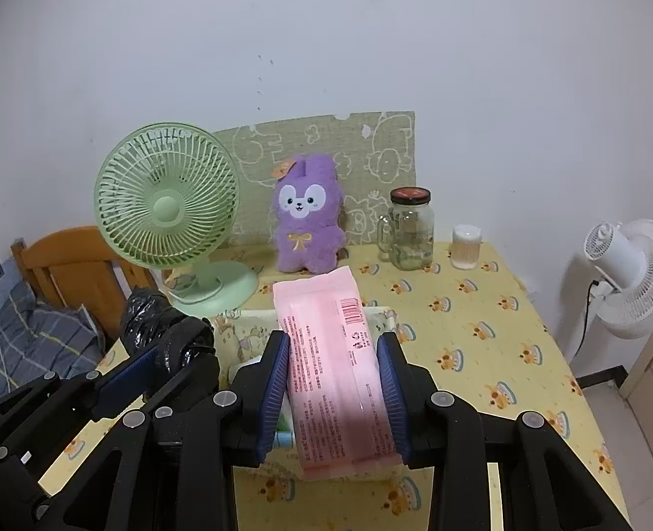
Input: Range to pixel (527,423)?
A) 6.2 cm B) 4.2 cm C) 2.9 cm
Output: A)
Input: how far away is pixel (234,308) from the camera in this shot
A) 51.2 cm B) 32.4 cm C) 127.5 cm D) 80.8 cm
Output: A)
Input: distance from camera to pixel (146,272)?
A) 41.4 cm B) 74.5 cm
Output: B)
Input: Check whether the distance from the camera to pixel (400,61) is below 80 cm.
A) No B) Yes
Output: B)
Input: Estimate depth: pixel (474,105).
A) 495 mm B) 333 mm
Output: A)
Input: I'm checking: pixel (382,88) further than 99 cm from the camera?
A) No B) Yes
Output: A)
